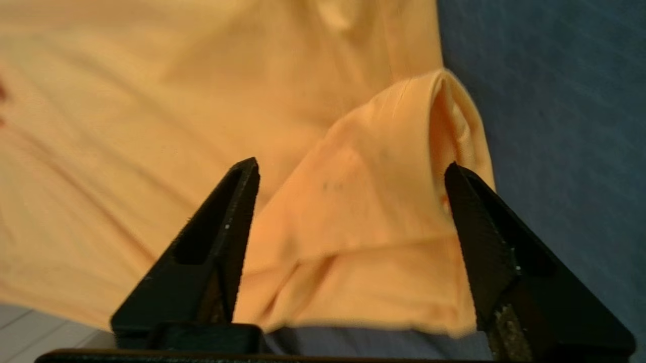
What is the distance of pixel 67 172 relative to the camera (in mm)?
228

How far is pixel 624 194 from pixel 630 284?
3.9cm

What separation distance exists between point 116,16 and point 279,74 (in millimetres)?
85

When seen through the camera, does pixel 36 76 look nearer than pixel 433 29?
No

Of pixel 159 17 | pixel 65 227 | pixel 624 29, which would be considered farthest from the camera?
pixel 65 227

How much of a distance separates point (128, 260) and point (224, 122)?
5.58 inches

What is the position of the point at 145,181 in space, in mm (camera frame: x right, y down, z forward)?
(-107, 0, 193)

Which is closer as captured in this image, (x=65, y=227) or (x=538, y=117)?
(x=538, y=117)

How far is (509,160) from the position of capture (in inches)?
5.09

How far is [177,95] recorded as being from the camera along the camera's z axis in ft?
0.524

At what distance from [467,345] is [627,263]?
85mm

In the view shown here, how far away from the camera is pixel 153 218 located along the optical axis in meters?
0.204

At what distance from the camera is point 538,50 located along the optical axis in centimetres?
11.1

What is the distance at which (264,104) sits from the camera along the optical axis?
0.152 metres

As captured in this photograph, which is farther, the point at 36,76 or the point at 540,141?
the point at 36,76

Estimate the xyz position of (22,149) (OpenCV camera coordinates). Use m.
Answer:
(-0.227, -0.023, 0.240)

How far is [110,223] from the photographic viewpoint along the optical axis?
228 millimetres

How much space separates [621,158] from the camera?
4.41 inches

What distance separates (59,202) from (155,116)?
15.0 cm

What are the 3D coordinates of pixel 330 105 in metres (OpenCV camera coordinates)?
(0.002, -0.034, 0.145)

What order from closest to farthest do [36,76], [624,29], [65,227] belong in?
[624,29] < [36,76] < [65,227]

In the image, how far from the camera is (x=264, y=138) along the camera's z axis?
15.5 cm

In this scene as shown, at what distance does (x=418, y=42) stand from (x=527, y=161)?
6.3 centimetres
